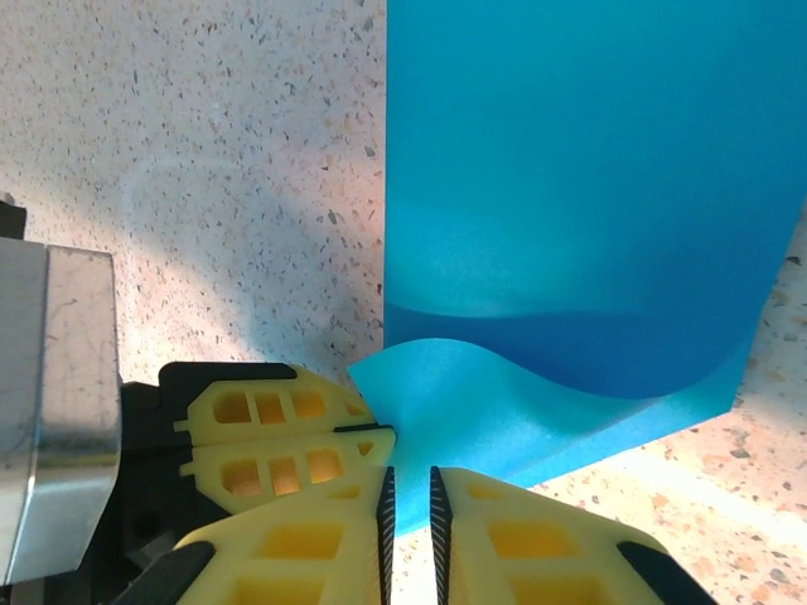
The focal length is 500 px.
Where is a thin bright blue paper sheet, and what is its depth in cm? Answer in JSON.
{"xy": [598, 158], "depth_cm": 11.1}
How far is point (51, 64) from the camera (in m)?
0.275
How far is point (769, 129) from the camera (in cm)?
9.1
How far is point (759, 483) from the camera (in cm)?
10.5
